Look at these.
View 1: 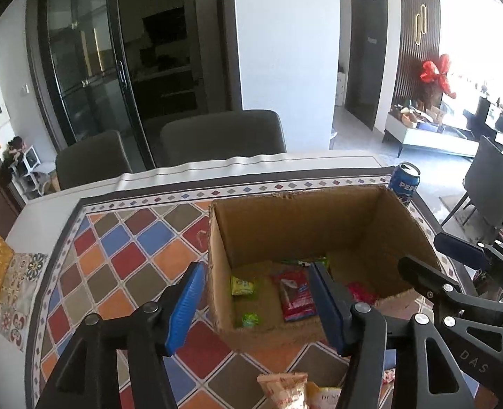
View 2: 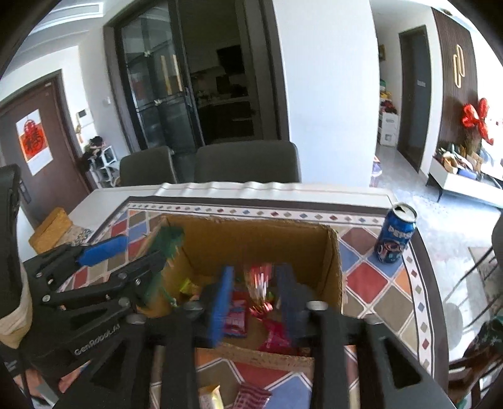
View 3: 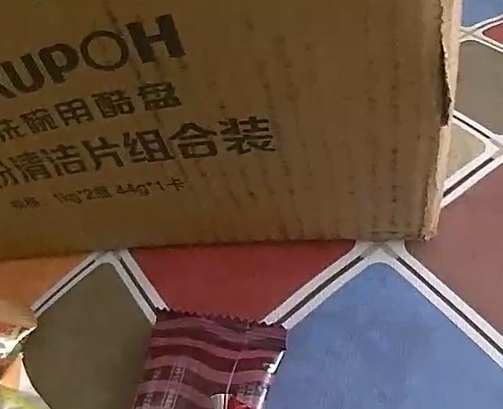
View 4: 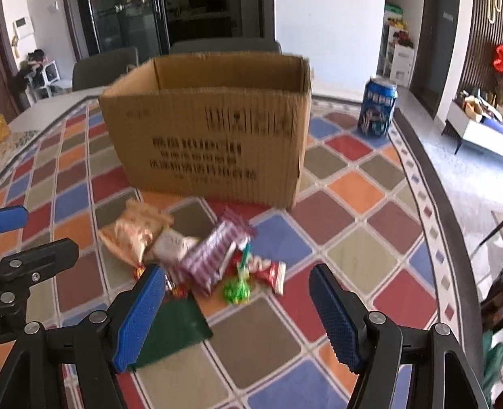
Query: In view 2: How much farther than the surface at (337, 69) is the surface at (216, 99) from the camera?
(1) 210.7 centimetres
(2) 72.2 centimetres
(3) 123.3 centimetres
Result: 1
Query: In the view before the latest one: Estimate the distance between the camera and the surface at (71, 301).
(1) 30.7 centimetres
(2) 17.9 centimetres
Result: 2
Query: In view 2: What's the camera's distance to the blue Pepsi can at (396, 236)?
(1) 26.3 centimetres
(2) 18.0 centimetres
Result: 1
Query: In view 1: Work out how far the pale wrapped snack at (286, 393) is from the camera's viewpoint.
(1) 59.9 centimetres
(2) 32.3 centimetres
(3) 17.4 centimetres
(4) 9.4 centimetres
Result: 3
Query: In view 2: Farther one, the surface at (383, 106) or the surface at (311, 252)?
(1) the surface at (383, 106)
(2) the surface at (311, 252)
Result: 1
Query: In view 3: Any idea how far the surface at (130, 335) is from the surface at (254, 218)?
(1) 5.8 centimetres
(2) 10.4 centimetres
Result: 1
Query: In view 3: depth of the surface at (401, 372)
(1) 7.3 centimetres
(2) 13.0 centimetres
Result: 2
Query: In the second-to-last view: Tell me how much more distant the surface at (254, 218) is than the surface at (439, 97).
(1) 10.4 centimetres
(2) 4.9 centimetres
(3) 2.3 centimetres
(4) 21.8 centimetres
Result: 2
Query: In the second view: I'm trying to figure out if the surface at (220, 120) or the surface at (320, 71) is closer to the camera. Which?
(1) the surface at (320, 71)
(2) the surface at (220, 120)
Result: 1
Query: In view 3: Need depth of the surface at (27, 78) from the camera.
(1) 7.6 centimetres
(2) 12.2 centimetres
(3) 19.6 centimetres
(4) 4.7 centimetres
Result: 2
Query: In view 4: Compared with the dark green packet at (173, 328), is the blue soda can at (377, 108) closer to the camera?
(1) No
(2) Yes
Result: 1
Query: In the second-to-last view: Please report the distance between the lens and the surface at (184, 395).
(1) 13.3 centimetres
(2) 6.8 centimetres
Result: 1
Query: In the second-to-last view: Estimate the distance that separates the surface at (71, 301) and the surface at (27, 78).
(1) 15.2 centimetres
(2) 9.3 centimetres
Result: 2
